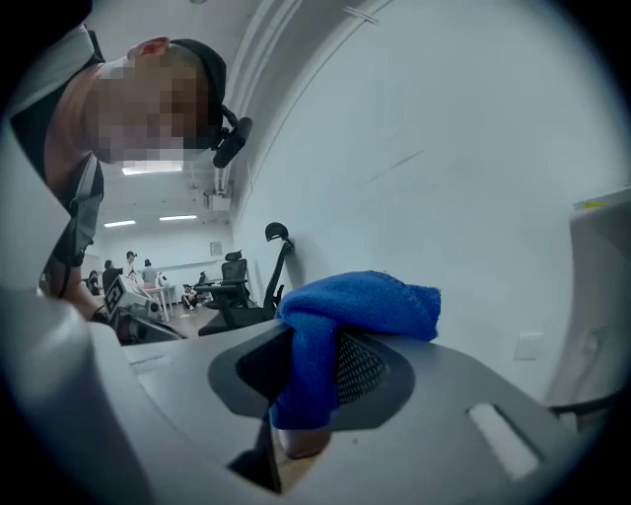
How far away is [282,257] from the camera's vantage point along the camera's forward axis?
1017mm

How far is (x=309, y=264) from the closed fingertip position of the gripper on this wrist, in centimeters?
99.5

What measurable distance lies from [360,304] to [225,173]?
3445mm

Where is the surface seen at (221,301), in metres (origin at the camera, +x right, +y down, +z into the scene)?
(-0.558, 0.313, 0.776)

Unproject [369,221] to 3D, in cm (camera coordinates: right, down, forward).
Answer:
(24.4, -12.4, 64.1)

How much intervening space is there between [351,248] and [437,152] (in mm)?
548

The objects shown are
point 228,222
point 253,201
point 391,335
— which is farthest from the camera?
point 228,222

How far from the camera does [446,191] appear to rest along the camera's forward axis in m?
0.37

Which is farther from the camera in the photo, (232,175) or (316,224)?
(232,175)

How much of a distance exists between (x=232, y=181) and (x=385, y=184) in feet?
14.09

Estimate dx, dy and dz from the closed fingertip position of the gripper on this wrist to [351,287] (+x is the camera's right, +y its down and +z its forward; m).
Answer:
(0.028, -0.031, -0.024)

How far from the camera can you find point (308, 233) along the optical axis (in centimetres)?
106.2

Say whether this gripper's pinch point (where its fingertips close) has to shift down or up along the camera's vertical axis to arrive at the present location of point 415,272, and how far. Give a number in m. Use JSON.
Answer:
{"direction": "down", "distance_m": 0.036}

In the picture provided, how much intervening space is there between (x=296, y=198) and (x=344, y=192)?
52.5cm

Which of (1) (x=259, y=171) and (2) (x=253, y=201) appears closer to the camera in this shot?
(1) (x=259, y=171)

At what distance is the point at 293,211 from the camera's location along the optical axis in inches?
47.72

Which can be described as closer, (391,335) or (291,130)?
(391,335)

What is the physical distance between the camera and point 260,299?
2.64 meters

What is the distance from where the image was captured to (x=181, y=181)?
3.00m

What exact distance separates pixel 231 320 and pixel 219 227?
5.78 m

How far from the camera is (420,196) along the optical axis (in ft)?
1.46

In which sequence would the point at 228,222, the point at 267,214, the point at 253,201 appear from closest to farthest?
the point at 267,214
the point at 253,201
the point at 228,222

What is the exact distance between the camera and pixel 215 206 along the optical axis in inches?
152.57

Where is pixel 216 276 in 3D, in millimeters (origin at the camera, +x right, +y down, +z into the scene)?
(-3810, 1074, 5101)

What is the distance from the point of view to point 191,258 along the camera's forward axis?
4.64 meters

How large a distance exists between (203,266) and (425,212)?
650.7 cm

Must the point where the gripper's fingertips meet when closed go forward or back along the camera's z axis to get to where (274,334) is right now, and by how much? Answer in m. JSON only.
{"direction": "back", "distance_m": 0.033}
